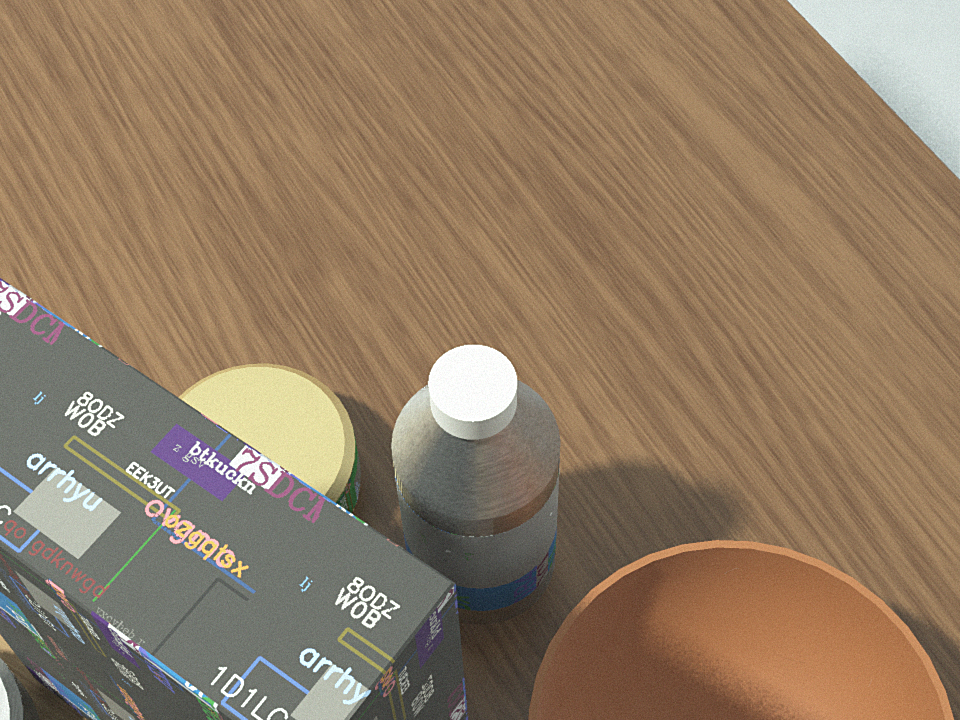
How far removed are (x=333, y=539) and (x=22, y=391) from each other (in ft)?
0.34

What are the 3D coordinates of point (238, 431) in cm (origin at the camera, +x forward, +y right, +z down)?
(64.3, -10.0, 3.0)

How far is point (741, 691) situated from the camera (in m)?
0.61

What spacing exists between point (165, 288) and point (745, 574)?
30.2 cm

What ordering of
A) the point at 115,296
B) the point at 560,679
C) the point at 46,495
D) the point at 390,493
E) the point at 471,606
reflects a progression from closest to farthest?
1. the point at 46,495
2. the point at 560,679
3. the point at 471,606
4. the point at 390,493
5. the point at 115,296

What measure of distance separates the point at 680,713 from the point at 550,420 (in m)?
0.14

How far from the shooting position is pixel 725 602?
0.60 metres

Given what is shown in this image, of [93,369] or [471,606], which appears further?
[471,606]

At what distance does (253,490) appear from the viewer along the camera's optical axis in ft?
1.40

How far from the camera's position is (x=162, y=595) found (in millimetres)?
411

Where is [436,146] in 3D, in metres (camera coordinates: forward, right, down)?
(0.763, -0.021, -0.105)

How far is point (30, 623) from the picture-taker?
50.2cm

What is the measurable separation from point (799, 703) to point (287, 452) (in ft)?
0.74

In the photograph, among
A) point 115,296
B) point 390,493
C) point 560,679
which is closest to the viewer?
point 560,679

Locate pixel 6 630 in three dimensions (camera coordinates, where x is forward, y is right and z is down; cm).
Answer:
(56.0, -17.0, 9.7)

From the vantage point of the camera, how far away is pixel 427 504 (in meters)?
0.55

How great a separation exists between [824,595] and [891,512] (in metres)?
0.09

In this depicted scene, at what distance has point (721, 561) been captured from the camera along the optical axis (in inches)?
23.18

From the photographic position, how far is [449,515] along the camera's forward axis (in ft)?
1.80

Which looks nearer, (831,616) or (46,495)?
(46,495)

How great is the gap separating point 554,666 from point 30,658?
195 mm

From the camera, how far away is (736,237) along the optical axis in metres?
0.73

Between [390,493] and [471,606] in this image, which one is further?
[390,493]
